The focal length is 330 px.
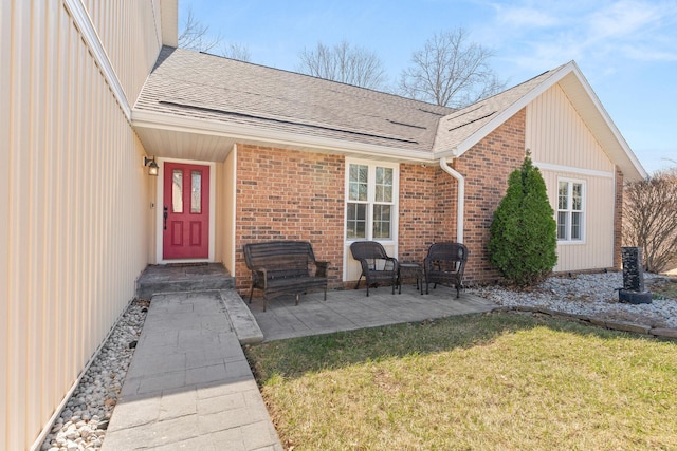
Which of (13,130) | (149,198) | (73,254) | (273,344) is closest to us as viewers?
(13,130)

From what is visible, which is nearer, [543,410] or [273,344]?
[543,410]

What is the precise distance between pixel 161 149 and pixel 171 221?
1641 millimetres

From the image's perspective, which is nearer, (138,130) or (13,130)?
(13,130)

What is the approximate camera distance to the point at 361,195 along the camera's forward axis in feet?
22.2

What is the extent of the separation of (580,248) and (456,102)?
511 inches

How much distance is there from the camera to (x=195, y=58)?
8055 mm

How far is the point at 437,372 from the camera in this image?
3020 millimetres

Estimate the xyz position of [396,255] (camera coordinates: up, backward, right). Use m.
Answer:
(-0.63, -6.97, 1.23)

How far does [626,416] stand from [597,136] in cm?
875

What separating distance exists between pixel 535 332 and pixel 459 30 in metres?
20.5

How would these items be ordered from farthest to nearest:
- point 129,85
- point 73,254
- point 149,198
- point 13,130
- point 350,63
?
point 350,63 > point 149,198 > point 129,85 > point 73,254 > point 13,130

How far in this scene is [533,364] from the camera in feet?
10.5

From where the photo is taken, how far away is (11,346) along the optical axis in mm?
1606

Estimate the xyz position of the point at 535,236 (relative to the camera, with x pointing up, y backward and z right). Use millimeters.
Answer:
(-206, -6367, 3838)

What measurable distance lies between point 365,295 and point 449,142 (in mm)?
3693

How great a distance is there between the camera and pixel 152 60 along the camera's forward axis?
707 cm

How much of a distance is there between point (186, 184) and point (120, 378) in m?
5.13

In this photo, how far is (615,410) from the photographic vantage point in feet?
8.07

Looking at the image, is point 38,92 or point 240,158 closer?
point 38,92

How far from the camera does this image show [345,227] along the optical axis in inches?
259

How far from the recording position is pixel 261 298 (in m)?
5.65

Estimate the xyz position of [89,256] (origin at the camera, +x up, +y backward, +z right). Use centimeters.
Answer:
(-27, -283, -215)
